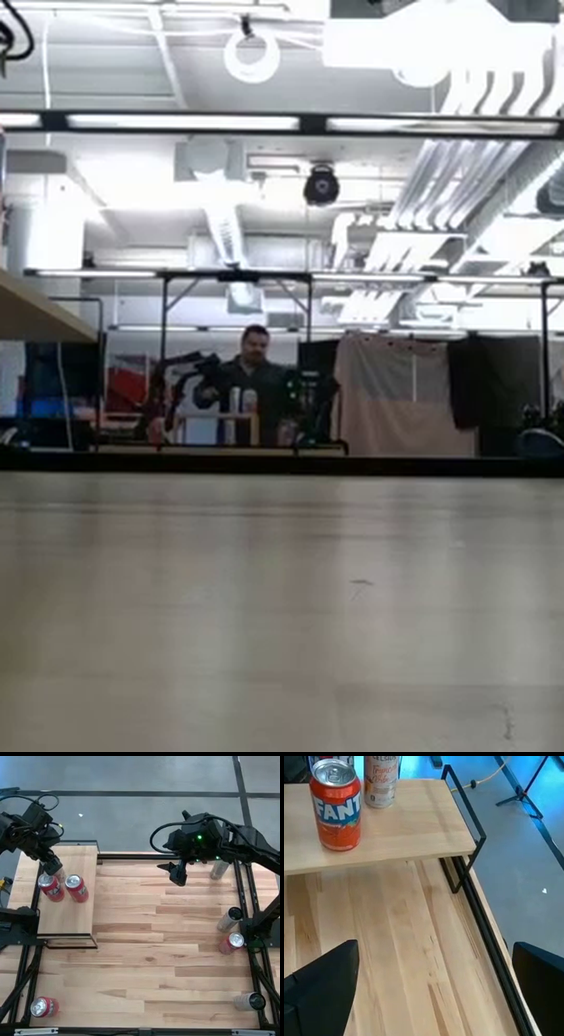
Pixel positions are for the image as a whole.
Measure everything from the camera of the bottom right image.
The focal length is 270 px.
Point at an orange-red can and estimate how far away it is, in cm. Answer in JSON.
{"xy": [335, 806], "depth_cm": 34.7}
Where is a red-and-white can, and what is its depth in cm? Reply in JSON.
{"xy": [381, 782], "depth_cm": 44.5}
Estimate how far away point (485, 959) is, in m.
0.54
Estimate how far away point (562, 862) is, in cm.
199.3
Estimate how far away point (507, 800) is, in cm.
223.8
